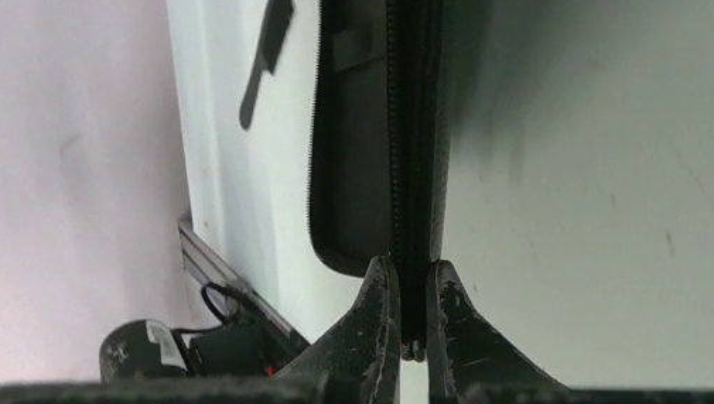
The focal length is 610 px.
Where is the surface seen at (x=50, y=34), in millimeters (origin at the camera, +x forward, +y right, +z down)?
(727, -346, -191)

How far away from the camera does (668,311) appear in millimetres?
203

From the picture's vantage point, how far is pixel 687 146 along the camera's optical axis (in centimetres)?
18.6

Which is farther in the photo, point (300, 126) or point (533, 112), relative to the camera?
point (300, 126)

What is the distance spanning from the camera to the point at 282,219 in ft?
1.688

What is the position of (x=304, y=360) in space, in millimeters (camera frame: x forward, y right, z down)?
(87, -7, 23)

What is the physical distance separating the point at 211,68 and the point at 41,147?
274 millimetres

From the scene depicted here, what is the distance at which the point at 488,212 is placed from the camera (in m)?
0.279

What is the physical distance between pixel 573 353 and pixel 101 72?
0.685 metres

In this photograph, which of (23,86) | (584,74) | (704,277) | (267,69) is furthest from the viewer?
(23,86)

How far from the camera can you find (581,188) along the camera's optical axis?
22.7 centimetres

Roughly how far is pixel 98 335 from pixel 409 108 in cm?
80.0

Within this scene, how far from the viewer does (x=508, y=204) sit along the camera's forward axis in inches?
10.49

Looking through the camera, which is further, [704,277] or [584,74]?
[584,74]

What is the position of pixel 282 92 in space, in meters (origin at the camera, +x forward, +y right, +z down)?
(0.467, -0.055, -0.083)

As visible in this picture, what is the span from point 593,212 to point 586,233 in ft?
0.033

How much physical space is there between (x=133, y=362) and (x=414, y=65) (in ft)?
1.490

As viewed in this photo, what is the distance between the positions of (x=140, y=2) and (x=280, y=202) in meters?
0.401

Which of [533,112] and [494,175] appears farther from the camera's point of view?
[494,175]

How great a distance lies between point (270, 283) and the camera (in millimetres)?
568

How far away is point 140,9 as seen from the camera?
765mm

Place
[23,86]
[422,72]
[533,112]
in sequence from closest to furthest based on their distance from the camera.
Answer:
[422,72] → [533,112] → [23,86]

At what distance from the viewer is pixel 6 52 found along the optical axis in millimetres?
710
